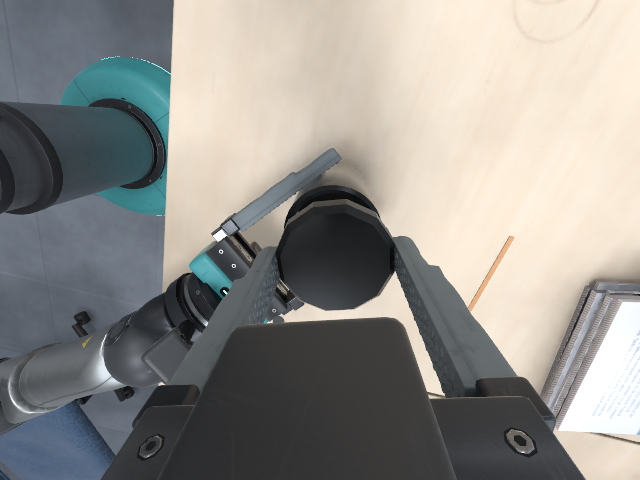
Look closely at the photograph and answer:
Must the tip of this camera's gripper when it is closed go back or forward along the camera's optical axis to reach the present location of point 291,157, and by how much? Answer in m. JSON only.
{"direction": "forward", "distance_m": 0.133}

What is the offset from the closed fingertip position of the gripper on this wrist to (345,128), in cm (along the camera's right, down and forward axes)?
(1.7, -12.3, 11.9)

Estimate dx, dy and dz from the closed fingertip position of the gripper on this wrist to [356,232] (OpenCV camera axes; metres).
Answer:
(0.010, -0.012, -0.021)

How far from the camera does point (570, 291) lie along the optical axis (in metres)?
0.346

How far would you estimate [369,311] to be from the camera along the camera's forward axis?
14.72 inches

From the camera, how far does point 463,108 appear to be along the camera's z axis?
0.274 m

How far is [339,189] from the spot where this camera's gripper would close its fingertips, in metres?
0.045

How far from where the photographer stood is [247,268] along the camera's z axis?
227mm

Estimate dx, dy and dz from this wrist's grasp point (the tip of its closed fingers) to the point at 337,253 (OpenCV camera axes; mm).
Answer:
(0, -1, -15)

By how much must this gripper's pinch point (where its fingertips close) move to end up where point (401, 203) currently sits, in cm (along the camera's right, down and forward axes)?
(8.3, -5.0, 14.6)

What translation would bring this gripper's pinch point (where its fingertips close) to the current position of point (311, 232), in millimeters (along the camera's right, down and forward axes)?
(-14, -12, -19)

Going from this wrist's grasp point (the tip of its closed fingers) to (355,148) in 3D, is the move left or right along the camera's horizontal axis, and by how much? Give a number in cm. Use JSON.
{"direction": "right", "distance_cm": 2.8}

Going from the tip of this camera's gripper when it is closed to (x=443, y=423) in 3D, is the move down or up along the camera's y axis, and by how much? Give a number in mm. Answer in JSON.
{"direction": "down", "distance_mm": 26}

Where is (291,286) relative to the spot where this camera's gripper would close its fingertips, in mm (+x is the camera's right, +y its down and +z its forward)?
(-26, 19, -6)

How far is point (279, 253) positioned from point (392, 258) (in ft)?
0.206

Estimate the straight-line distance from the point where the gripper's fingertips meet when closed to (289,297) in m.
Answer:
0.102

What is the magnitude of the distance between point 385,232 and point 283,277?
0.205ft

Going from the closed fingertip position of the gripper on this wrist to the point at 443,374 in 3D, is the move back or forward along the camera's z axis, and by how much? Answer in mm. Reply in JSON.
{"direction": "back", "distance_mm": 84}

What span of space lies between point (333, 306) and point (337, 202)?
6.2 cm

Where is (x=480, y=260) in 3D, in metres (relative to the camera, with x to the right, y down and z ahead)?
(0.193, 0.025, 0.336)
